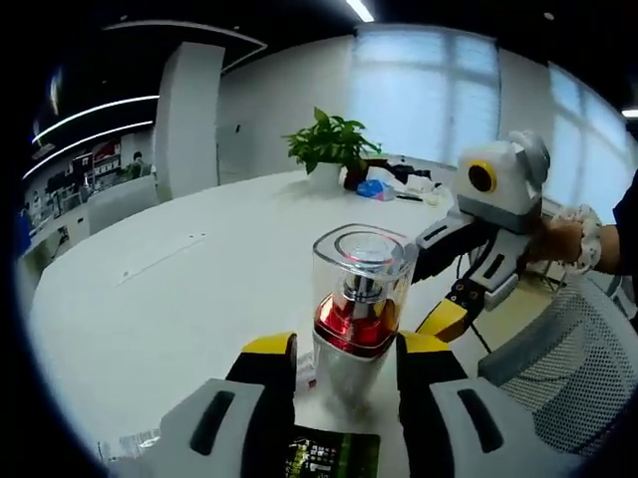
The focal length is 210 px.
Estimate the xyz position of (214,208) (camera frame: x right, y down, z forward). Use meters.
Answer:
(-0.436, -0.127, 0.634)

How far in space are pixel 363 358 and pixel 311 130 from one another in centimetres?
90.2

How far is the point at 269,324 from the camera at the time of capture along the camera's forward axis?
23.9 cm

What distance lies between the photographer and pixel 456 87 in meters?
1.348

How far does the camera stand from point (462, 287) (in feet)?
0.410

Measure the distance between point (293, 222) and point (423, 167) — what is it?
173.5cm

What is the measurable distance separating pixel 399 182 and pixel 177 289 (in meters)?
1.086

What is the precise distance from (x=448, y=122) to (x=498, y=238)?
79.80 inches

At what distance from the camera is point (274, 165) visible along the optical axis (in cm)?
246.2

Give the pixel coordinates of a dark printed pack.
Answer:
[319,458]

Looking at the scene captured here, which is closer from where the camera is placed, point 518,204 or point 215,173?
point 518,204

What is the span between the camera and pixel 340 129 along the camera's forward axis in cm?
81.1

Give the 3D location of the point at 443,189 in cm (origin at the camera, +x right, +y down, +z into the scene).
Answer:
(66.8, -35.9, 121.7)

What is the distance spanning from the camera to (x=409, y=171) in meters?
1.226

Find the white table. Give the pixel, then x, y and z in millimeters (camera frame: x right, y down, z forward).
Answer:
(179,299), at (-245, 83, 246)

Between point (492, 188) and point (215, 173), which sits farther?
point (215, 173)

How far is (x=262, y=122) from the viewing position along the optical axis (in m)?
2.272

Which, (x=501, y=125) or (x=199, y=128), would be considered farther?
(x=199, y=128)

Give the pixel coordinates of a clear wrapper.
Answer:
[125, 448]

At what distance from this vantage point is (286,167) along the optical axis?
241.1cm
